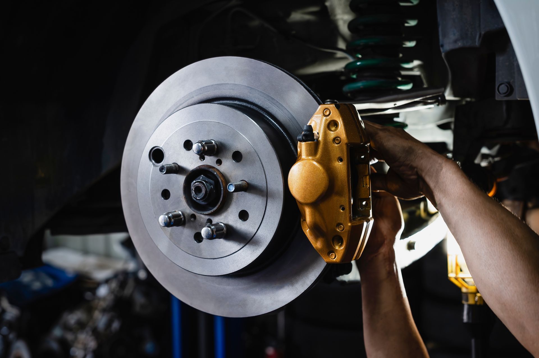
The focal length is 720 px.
1. What's the real length of the brake disc rotor at (239,156), longest dimension (inches)? Answer in JSON.
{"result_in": 12.6}
2. How far does the brake disc rotor at (239,156) lie from the point of view of this shot (inches)? Answer in JSON.
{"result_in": 34.3}
